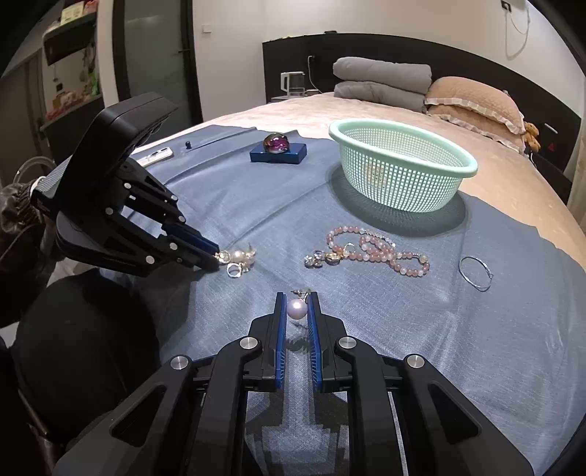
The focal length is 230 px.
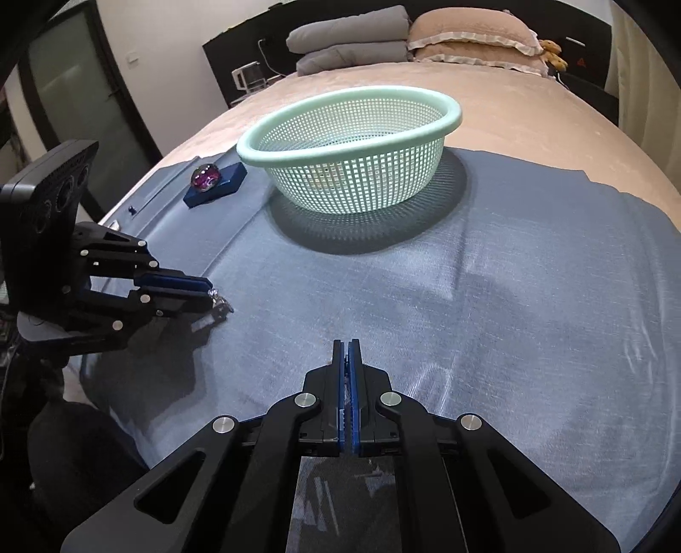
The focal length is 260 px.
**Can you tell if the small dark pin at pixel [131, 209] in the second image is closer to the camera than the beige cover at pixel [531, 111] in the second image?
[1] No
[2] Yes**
[1]

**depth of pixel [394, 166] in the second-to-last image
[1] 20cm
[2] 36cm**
[1]

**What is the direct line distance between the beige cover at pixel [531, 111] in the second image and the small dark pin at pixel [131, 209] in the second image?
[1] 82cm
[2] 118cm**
[1]

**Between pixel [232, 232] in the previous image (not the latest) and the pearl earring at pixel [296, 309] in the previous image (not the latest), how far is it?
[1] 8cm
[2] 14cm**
[2]

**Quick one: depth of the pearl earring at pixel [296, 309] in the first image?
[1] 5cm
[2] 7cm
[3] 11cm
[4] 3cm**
[3]

